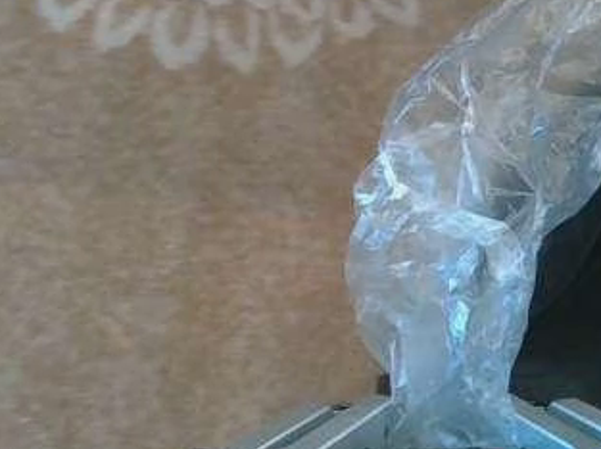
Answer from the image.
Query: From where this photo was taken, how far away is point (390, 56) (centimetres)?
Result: about 57.1 cm
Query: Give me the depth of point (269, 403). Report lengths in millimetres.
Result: about 464 mm
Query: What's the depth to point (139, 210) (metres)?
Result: about 0.505 m
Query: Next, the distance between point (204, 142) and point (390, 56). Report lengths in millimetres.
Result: about 158 mm
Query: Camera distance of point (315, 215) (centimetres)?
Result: about 51.4 cm
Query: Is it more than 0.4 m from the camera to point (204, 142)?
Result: yep
